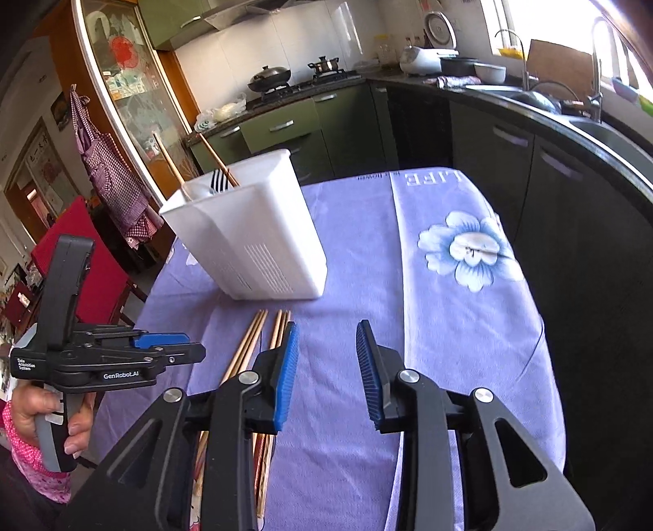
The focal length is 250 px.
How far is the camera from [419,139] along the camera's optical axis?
102.4cm

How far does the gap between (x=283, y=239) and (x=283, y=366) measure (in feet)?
0.477

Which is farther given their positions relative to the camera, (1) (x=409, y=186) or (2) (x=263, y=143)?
(2) (x=263, y=143)

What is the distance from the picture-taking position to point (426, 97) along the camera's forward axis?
77.9 centimetres

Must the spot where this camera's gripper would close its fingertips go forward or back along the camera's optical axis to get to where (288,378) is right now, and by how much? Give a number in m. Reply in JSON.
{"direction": "back", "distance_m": 0.037}

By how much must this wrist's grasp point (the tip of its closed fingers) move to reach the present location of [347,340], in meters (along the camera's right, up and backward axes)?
(0.022, -0.034, -0.115)

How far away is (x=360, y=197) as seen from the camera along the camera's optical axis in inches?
16.10

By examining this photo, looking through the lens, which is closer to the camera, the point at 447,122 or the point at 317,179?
the point at 447,122

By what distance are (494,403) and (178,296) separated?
432 mm

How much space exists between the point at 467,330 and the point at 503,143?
2.036ft

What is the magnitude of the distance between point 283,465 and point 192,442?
161mm

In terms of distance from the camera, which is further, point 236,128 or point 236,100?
point 236,100

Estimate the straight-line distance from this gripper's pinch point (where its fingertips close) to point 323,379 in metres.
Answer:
0.114

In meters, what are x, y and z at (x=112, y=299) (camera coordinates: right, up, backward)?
(-1.127, -0.157, -0.973)

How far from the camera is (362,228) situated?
1.160 ft

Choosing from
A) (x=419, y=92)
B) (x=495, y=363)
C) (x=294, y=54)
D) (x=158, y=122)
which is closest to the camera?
(x=495, y=363)

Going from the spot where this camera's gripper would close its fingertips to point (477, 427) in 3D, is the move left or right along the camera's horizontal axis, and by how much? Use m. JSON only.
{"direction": "right", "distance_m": 0.045}

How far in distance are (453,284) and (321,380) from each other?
0.558 ft

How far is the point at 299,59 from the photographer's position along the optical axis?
149.9cm

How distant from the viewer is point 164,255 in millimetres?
1339

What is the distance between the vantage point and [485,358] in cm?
18.6

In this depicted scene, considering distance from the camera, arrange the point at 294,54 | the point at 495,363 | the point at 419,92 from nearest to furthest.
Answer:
the point at 495,363
the point at 419,92
the point at 294,54

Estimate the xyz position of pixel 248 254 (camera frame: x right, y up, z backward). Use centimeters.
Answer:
(-7.5, 1.5, -24.1)

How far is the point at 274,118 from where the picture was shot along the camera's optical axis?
1.294 m

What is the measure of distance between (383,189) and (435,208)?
103mm

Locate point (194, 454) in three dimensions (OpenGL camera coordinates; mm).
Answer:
(-42, -60, -57)

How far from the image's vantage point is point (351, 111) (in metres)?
1.405
